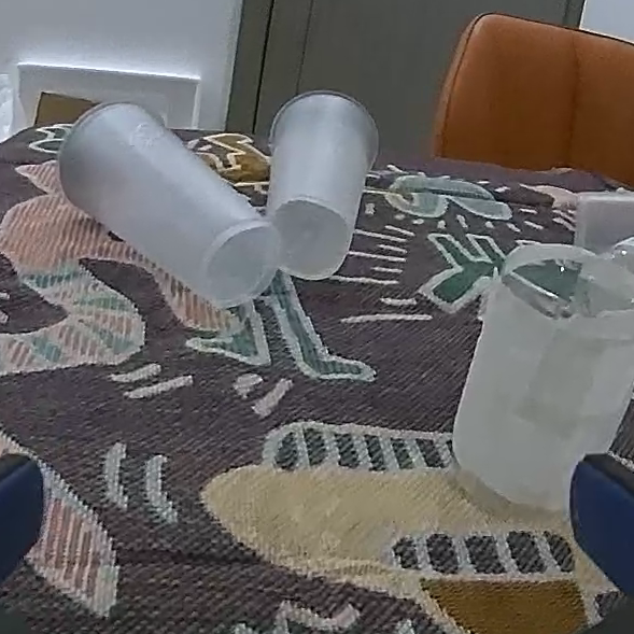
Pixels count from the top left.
- If this photo were rotated 90 degrees clockwise, would the frosted cup at (x=125, y=167) be above or below the translucent plastic cup at (x=322, y=132)? Answer in JSON.
- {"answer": "above"}
- Suppose a pointer is wrongly resting on the frosted cup at (x=125, y=167) instead of the translucent plastic cup at (x=322, y=132). To fix it, should it slide right or left in the picture? Answer in JSON.
- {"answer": "right"}
